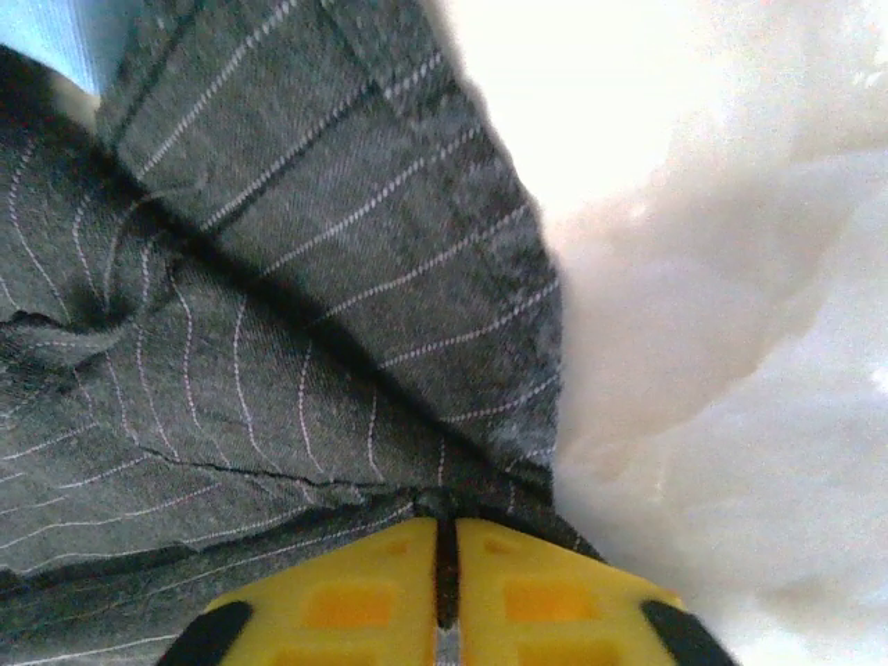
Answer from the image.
[request] In the frame, which way do you look from the blue garment seen at 72,35 to find the fabric seen at 282,308: down or up?
[reply] Down.
[request] To bring the fabric seen at 282,308 to the blue garment seen at 72,35, should the robot move it toward the left or the right side of the image?
[reply] Left.
[request] Moving forward 0.99 cm, would the gripper's fingertips stop short of the fabric seen at 282,308?
[reply] Yes.
